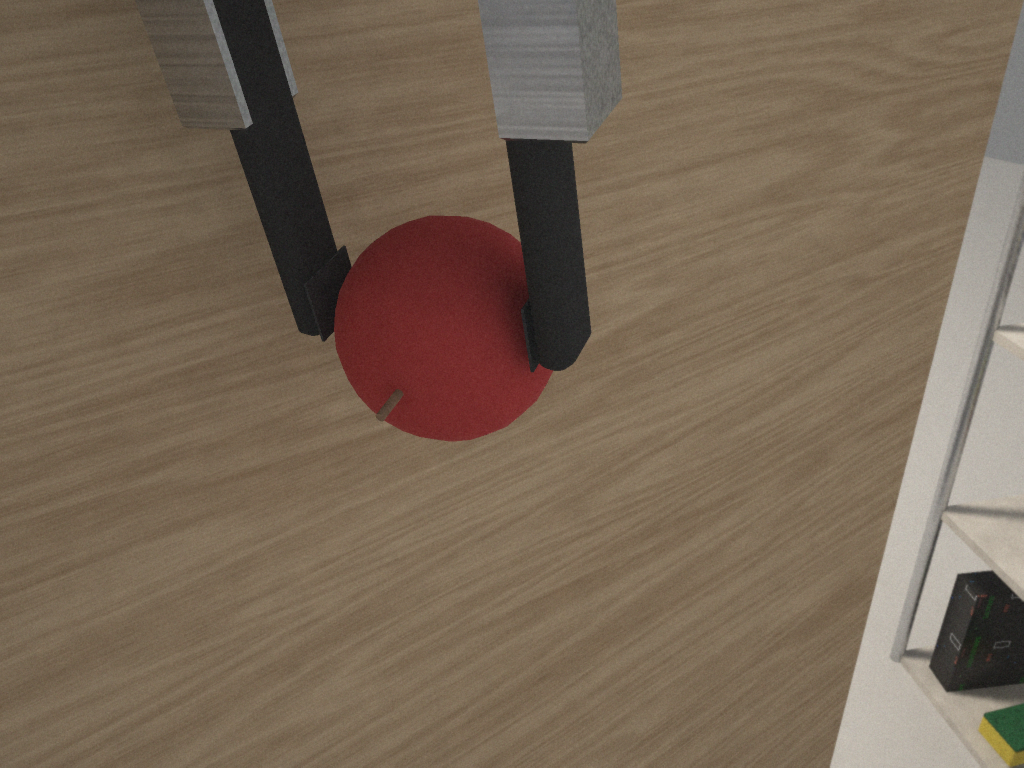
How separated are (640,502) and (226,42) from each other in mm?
323

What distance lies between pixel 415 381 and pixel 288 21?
114 millimetres

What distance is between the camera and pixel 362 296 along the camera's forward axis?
231 mm

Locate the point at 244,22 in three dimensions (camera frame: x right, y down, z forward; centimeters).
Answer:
(-6.2, -8.4, 20.9)

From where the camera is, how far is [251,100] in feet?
0.707

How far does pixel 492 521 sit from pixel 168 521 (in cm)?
14.7

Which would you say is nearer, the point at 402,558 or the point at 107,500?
the point at 107,500

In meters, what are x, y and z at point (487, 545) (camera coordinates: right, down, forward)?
(-0.011, 0.073, 0.404)

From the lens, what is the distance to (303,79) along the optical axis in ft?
0.877

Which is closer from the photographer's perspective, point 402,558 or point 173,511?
point 173,511

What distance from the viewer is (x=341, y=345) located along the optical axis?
240 millimetres

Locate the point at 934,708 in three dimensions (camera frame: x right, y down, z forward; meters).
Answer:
(0.675, 0.518, 1.437)

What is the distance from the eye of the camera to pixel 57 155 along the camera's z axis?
0.770 ft

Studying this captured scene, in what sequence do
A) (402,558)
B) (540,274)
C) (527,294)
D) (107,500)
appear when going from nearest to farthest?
(540,274) < (527,294) < (107,500) < (402,558)

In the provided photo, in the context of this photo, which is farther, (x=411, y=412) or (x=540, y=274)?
(x=411, y=412)

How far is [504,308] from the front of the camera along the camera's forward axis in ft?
0.745

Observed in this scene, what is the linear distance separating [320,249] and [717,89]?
0.210 m

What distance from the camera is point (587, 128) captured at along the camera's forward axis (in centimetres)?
18.1

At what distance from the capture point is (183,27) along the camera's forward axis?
0.205m

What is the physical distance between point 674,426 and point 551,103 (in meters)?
0.298

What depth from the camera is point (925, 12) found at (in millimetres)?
450

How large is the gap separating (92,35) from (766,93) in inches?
11.07

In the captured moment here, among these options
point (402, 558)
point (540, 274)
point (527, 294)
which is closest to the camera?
point (540, 274)
